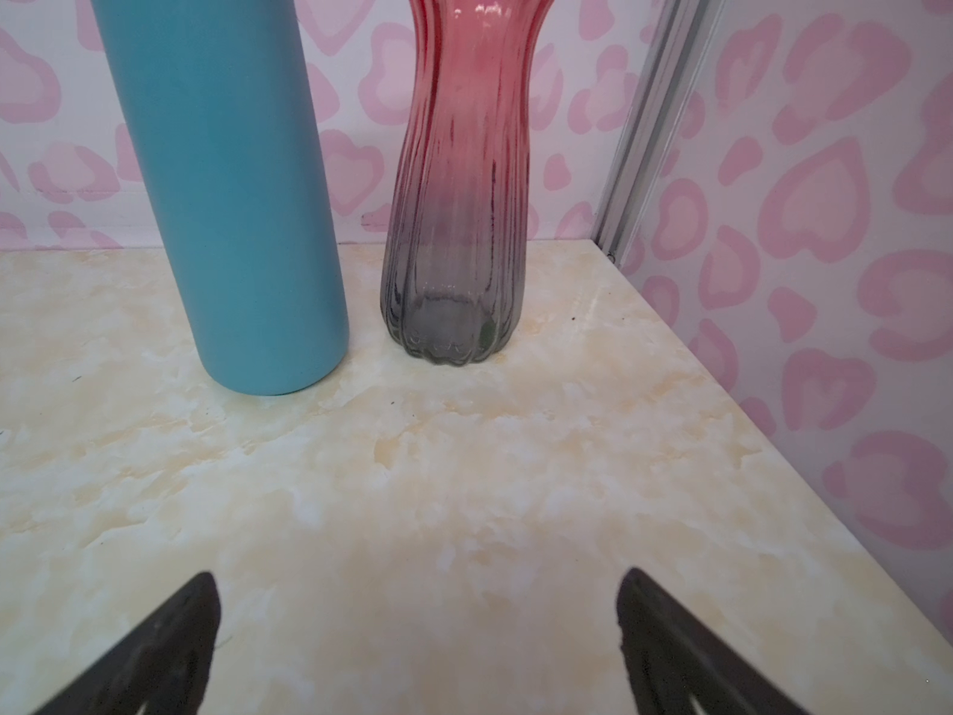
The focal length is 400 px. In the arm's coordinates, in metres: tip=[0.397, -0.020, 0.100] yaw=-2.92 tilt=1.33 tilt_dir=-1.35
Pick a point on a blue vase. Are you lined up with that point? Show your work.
Blue vase: pixel (209, 71)
Spot straight below the gripper: (407, 701)
Gap right in the picture ≈ -0.082 m
Gap up in the picture ≈ 0.154 m
Picture right, in the arm's axes = (cos(yaw), sin(yaw)) = (cos(-2.92), sin(-2.92)) = (-0.976, -0.220)
Picture up, in the arm's axes = (-sin(yaw), cos(yaw)) = (0.220, -0.976)
Move = gap right × picture right + gap up × picture up = -0.082 × (-0.976, -0.220) + 0.154 × (0.220, -0.976) = (0.114, -0.132) m
Target = tip + move = (0.397, -0.020) + (0.114, -0.132) = (0.511, -0.152) m
Length of the move = √(0.114² + (-0.132)²) = 0.174 m
Lined up (within 0.02 m)? 0.174 ≥ 0.02, so no
